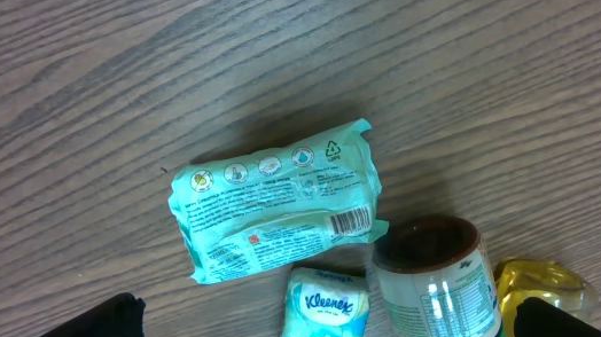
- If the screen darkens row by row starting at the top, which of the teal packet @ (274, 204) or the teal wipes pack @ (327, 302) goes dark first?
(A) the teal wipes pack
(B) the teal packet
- B
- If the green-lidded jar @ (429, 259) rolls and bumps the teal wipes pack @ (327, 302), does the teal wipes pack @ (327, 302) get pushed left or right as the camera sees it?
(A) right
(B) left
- B
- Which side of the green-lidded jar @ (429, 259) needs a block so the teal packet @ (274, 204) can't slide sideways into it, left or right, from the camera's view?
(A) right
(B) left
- B
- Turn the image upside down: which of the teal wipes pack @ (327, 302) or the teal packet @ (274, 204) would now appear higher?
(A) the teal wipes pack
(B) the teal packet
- A
